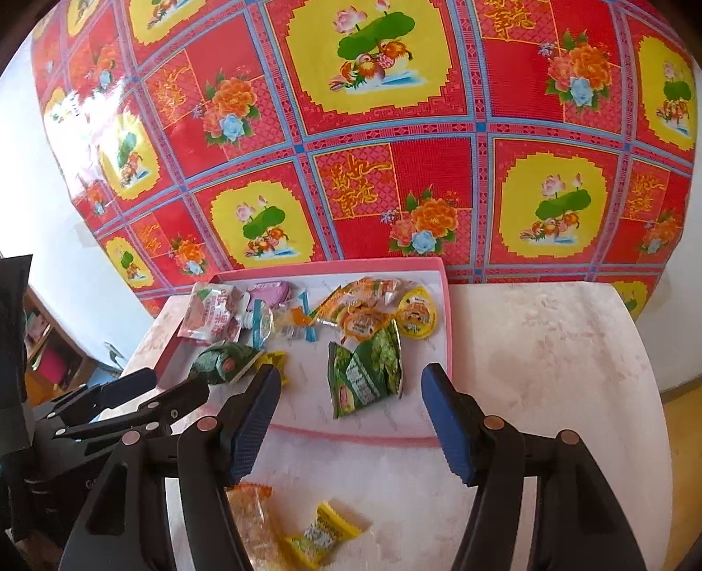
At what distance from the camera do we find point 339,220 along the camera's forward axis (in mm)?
258

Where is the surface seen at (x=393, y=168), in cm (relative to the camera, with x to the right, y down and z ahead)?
(3.5, -9.7, 21.4)

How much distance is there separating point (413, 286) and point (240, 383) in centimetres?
18.6

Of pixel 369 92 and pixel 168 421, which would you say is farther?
pixel 369 92

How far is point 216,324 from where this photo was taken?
26.4 cm

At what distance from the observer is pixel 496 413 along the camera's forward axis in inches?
6.53

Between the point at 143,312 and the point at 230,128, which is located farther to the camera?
the point at 143,312

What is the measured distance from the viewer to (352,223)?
0.26m

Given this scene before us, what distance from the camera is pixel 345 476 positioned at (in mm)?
159

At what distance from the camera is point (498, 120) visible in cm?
16.2

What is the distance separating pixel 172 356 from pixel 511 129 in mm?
390

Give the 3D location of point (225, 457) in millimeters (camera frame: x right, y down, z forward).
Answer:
(-35, 48, 61)

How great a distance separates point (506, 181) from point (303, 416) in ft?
0.83

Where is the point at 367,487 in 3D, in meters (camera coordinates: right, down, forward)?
(0.011, 0.135, 0.150)

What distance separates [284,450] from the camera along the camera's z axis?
0.18 metres

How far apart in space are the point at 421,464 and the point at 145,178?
0.40 m

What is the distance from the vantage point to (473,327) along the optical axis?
0.753ft

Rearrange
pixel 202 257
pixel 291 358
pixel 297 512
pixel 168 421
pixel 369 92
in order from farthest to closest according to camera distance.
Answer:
pixel 202 257 > pixel 291 358 > pixel 369 92 > pixel 297 512 > pixel 168 421

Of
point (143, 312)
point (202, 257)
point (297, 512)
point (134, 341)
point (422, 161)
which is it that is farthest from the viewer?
point (134, 341)

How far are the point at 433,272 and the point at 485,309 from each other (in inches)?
2.49

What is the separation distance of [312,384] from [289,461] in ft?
0.23

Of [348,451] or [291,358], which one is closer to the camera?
[348,451]

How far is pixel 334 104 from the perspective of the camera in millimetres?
183
